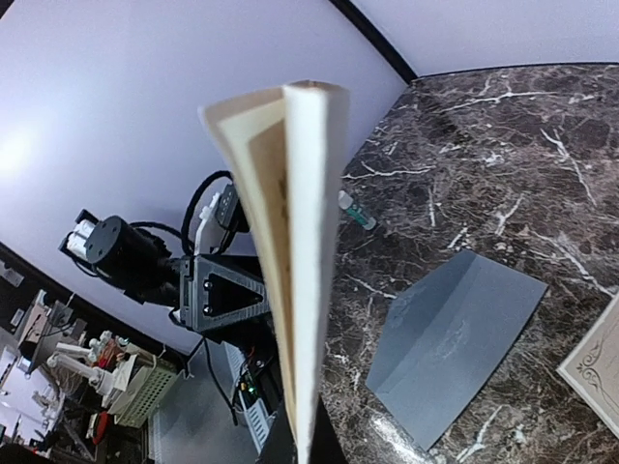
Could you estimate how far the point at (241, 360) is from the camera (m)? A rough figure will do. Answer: approx. 0.65 metres
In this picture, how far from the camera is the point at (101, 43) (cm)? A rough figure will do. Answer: approx. 57 centimetres
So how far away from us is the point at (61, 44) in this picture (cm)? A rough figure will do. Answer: approx. 53 centimetres
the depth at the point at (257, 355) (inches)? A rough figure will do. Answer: approx. 24 inches
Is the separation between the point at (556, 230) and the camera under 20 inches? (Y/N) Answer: Y
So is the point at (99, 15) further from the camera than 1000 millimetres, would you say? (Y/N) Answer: N
